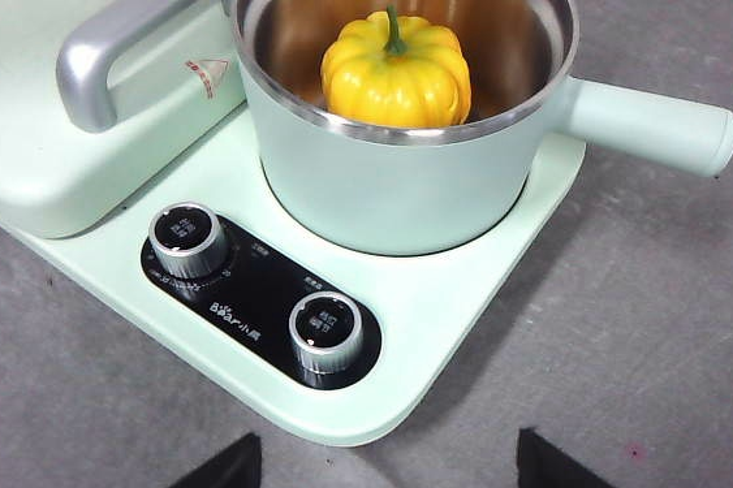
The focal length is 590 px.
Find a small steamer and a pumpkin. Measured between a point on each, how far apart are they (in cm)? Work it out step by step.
Small steamer: pixel (404, 181), depth ≈ 25.4 cm
Pumpkin: pixel (395, 72), depth ≈ 29.9 cm
Difference in the image plane ≈ 6.5 cm
Depth difference = 29.9 - 25.4 = 4.5 cm
Total distance = √(difference in the image plane² + depth difference²) = √(6.5² + 4.5²) = 7.9 cm
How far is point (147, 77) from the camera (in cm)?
30.4
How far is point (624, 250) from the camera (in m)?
0.380
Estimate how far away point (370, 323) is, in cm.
28.2
